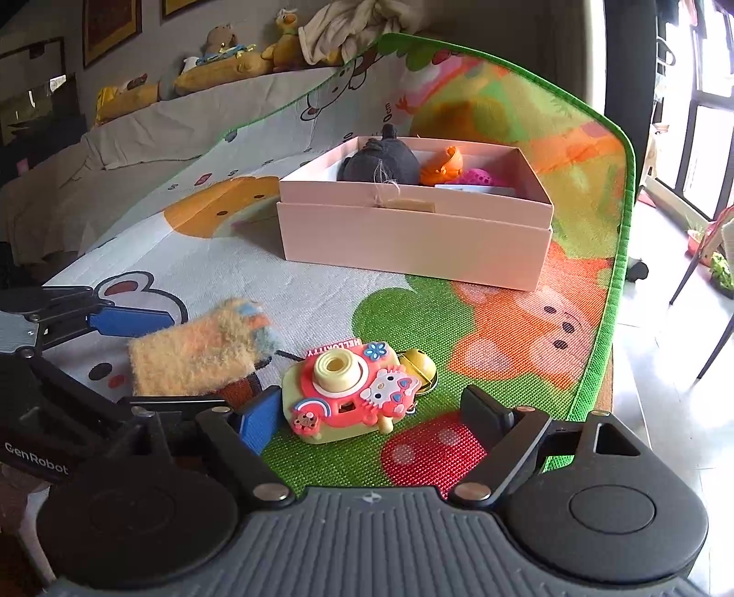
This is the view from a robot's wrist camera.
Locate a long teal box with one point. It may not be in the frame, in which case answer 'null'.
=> null
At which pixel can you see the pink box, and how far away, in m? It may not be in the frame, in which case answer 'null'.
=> (413, 239), 0.229 metres
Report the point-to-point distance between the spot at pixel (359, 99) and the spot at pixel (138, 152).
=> around 1.297 metres
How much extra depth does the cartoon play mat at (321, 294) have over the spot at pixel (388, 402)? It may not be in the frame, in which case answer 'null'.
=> around 0.113 metres
